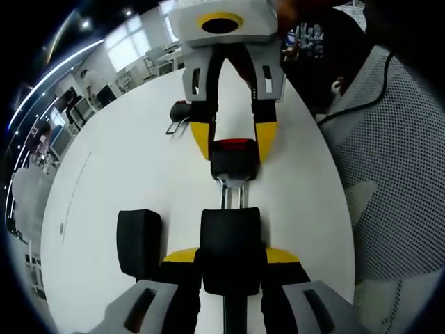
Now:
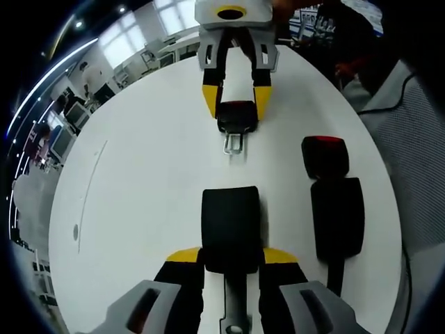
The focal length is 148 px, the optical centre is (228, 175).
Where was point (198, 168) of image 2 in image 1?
[135, 181]
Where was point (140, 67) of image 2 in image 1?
[143, 73]
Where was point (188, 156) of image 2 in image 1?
[132, 170]
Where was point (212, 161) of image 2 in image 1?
[145, 175]
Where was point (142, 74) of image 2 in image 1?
[144, 80]
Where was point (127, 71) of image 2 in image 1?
[130, 75]
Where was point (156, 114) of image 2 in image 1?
[124, 129]
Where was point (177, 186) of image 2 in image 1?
[120, 195]
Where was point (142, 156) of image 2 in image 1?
[106, 166]
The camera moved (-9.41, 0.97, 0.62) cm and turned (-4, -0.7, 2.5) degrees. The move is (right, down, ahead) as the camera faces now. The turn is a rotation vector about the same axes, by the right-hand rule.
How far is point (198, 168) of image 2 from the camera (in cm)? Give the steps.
Match in image 1: (135, 181)
Lens distortion: too large to triangulate
Estimated depth ≈ 17.6 cm
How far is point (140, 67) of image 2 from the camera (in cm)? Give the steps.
Match in image 1: (143, 73)
Lens distortion: too large to triangulate
Estimated depth ≈ 269.4 cm
